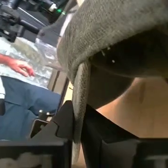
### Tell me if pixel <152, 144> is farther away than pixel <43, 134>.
no

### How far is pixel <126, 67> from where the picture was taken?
Approximately 14.5 centimeters.

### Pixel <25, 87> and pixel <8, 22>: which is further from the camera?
Pixel <25, 87> is the farther one.

